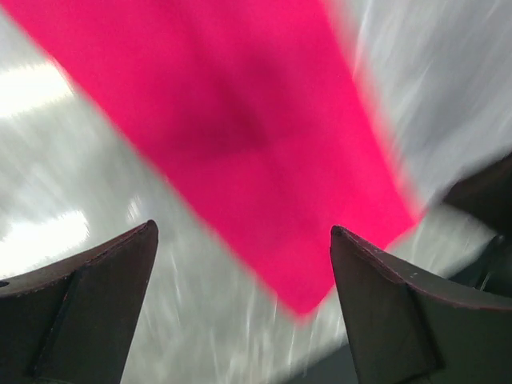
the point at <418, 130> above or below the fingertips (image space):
Above
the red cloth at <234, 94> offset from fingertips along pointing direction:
5 in
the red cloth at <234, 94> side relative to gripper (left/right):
Left
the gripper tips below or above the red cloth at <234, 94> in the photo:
Below
